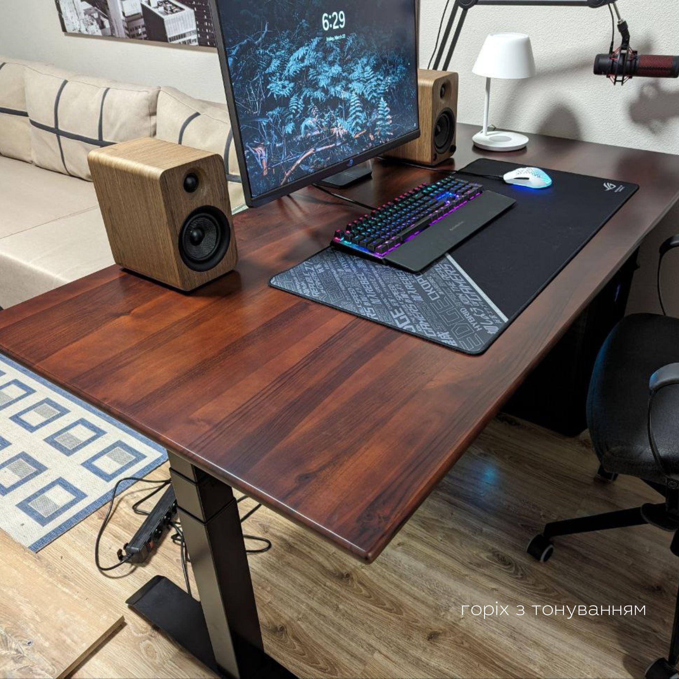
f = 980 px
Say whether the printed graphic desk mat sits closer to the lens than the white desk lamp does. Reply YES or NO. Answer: YES.
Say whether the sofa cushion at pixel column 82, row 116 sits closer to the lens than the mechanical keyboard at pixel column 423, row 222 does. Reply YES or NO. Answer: NO.
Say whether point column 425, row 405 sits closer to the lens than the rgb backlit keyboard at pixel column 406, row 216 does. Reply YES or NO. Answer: YES.
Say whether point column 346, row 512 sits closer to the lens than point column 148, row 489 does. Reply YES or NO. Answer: YES.
